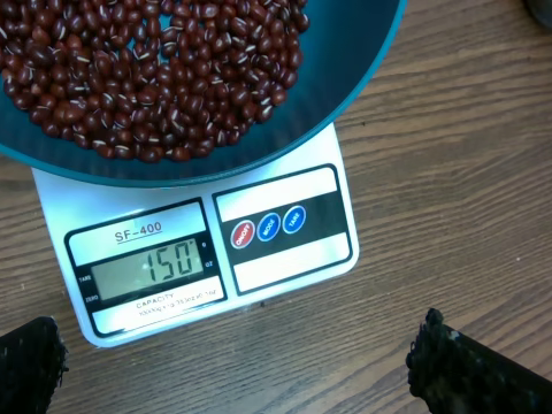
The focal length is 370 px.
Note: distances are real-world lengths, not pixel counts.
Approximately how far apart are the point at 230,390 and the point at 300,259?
8.5cm

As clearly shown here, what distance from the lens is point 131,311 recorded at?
0.18m

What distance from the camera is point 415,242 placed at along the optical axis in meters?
0.24

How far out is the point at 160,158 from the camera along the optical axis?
0.14 metres

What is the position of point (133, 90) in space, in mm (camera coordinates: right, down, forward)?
(-58, -47, 147)

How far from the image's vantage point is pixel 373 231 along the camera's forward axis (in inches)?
9.14

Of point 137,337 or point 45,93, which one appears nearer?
point 45,93

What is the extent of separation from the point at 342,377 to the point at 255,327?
0.06m

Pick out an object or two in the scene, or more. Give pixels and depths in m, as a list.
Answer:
- beans [140, 69]: 0.149 m
- scale [152, 265]: 0.181 m
- bowl [359, 69]: 0.125 m

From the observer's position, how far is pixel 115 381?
0.19m

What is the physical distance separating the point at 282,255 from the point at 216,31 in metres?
0.11

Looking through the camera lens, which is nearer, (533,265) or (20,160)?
(20,160)

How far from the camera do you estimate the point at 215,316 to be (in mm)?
207

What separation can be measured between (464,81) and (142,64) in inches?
8.03

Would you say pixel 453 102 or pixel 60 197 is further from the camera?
pixel 453 102

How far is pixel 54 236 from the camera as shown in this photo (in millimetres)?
167

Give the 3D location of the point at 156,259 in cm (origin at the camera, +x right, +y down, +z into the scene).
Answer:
(-5.9, 2.6, 18.2)

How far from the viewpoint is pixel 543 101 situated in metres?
0.27
